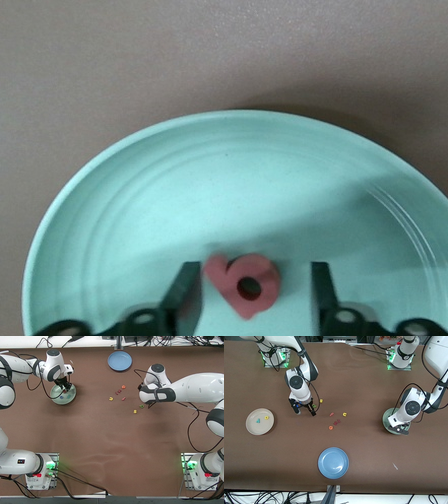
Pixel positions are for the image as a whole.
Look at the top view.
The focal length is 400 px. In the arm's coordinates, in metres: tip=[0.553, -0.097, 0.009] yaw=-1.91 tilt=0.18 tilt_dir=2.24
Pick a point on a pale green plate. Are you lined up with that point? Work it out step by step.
Pale green plate: pixel (255, 181)
Where the gripper would land: (255, 279)
Gap right in the image ~ 0.000 m
Gap up in the image ~ 0.041 m
Image right, in the arm's axes = (cos(yaw), sin(yaw)) = (cos(-1.91), sin(-1.91)) = (-0.333, -0.943)
Image up, in the arm's axes = (-sin(yaw), cos(yaw)) = (0.943, -0.333)
Move = gap right * image right + gap up * image up = 0.000 * (-0.333, -0.943) + 0.041 * (0.943, -0.333) = (0.039, -0.014) m
Target = tip + move = (0.553, -0.097) + (0.039, -0.014) = (0.592, -0.111) m
Distance to move = sqrt(0.039**2 + (-0.014)**2) = 0.041 m
Lined up (within 0.02 m)? 0.041 >= 0.02, so no
